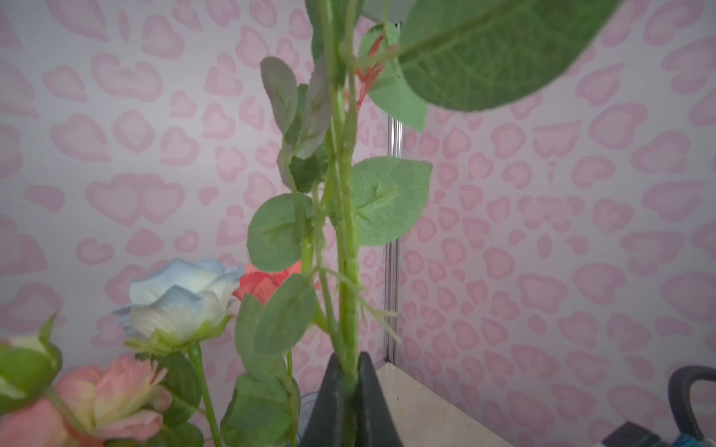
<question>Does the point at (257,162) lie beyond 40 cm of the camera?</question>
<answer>yes</answer>
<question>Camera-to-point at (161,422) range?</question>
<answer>The z-distance from the camera to the point at (161,422) is 13.0 cm.</answer>
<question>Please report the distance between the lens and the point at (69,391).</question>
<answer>The camera's distance to the point at (69,391) comes out to 11.6 cm.</answer>
